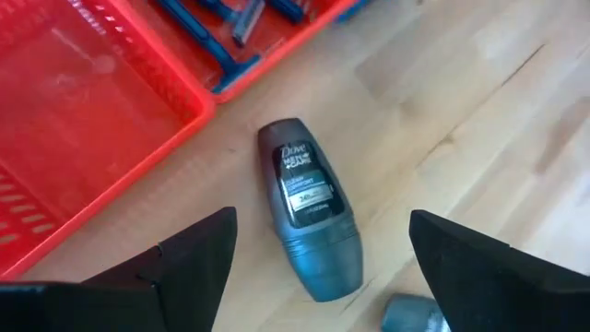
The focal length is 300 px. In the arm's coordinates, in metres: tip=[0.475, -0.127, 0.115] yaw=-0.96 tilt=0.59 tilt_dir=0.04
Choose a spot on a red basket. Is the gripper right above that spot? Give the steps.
Red basket: at (107, 75)
Going straight down, the gripper lands at: (274, 217)
Offset right in the image ≈ -0.098 m
Offset up in the image ≈ 0.086 m
Image right, in the arm's axes = (cos(yaw), sin(yaw)) = (cos(-0.96), sin(-0.96)) = (0.574, -0.819)
Image up, in the arm's axes = (-sin(yaw), cos(yaw)) = (0.819, 0.574)
Move = offset right × image right + offset up × image up = -0.098 × (0.574, -0.819) + 0.086 × (0.819, 0.574) = (0.014, 0.130) m
New position = tip + move = (0.475, -0.127) + (0.014, 0.130) = (0.489, 0.003) m
Length of the move = √(0.014² + 0.130²) = 0.131 m
Lined up (within 0.02 m)? 0.131 ≥ 0.02, so no
